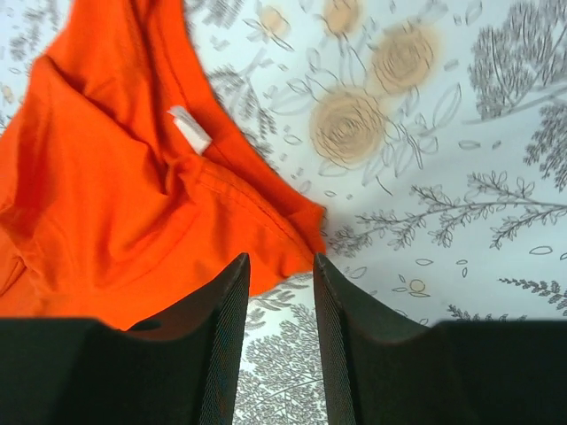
camera to point x=446, y=300 distance pls
(Unit: meters) Leave out the unit.
0.181
Say the depth of point x=159, y=51. (Unit: meters) Leave out the unit.
0.212
Looking at this photo, is point x=187, y=300 farther from the camera than point x=120, y=117? Reply YES or NO.
NO
What's the depth to point x=394, y=61 (meters)? Leave out the unit.
0.165
Please tell me the depth of point x=116, y=73 as seen from the camera. (Unit: meters) Leave out the unit.
0.211
please estimate depth for point x=79, y=108
(Unit: meters) Leave out the unit.
0.230
